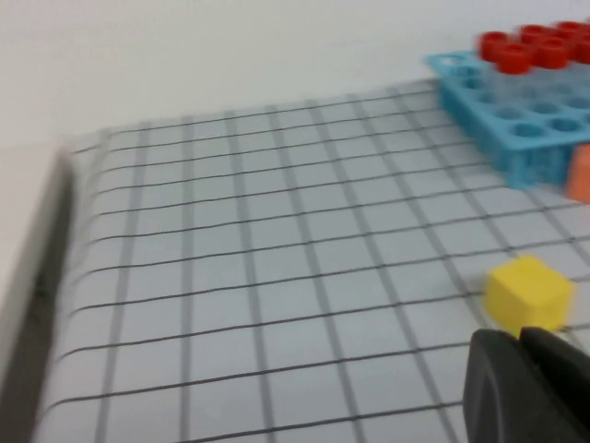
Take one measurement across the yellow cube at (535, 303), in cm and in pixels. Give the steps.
Real span ≈ 5.8 cm
Edge pixels: (488, 274), (566, 323)
Span in the image = √((566 - 488)² + (323 - 274)²) = 92 px
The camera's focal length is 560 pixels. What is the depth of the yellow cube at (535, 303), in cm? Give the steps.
Distance from the camera = focal length · real span / span in the image = 560 · 5.8 / 92 = 35.3 cm
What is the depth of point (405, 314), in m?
0.371
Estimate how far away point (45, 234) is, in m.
0.534
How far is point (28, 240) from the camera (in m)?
0.495
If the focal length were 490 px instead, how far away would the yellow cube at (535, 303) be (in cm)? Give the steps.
Distance from the camera = focal length · real span / span in the image = 490 · 5.8 / 92 = 30.9 cm
